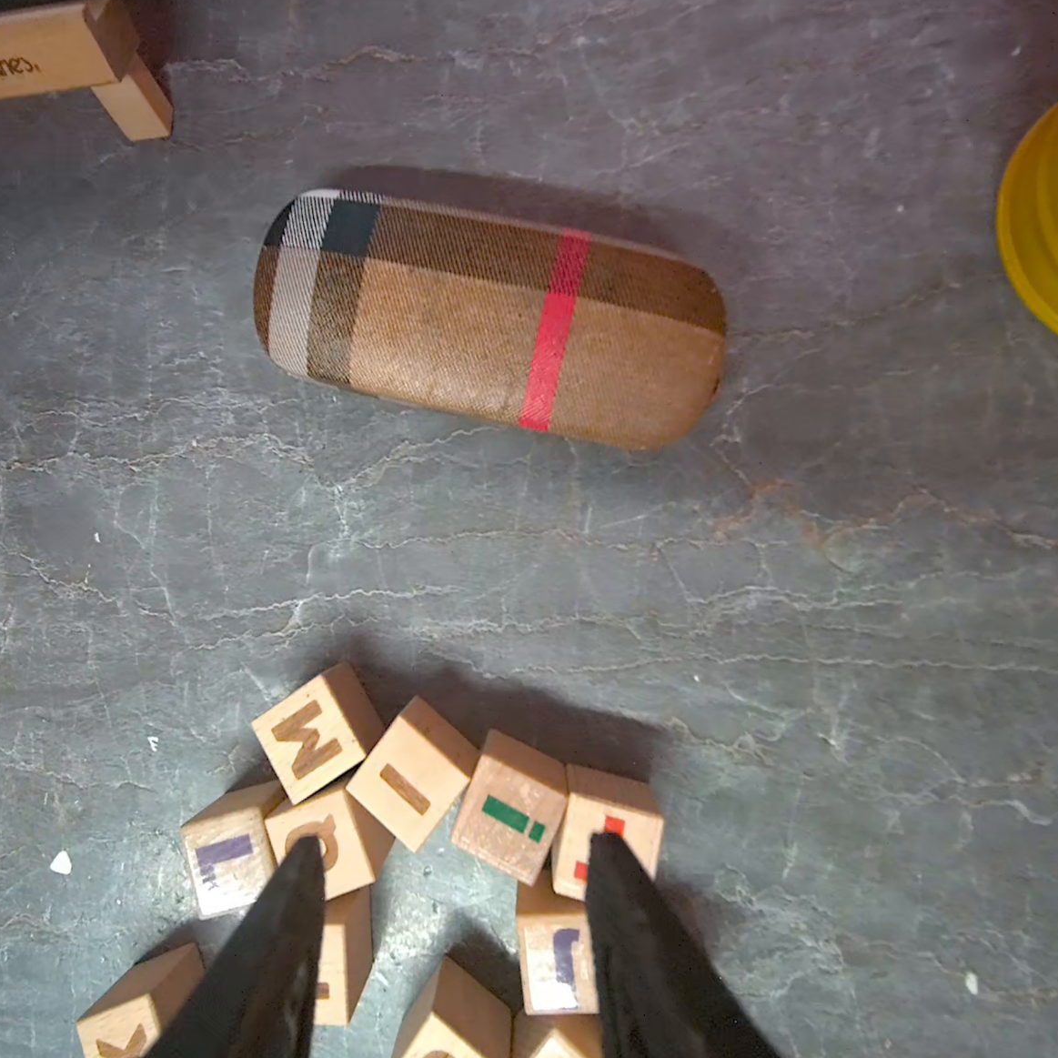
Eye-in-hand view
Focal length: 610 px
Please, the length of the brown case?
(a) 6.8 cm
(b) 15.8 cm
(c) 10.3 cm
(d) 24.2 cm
(b) 15.8 cm
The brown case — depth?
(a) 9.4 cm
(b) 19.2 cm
(b) 19.2 cm
